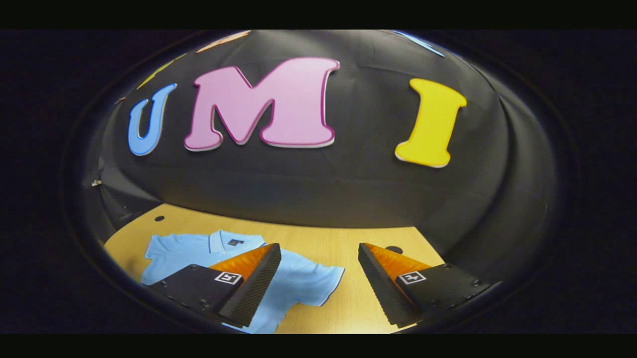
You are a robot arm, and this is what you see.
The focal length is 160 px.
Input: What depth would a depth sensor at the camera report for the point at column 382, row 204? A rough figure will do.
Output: It's 0.46m away.
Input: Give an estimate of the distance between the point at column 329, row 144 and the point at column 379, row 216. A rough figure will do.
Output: It comes to 0.32m.
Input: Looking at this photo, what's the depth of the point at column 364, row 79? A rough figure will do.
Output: 0.27m.
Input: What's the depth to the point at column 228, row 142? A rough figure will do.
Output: About 0.34m from the camera.
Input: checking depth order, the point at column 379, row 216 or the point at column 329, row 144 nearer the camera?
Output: The point at column 329, row 144, by the look of it.
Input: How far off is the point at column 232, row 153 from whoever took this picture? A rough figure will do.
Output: I'd estimate 0.35m.
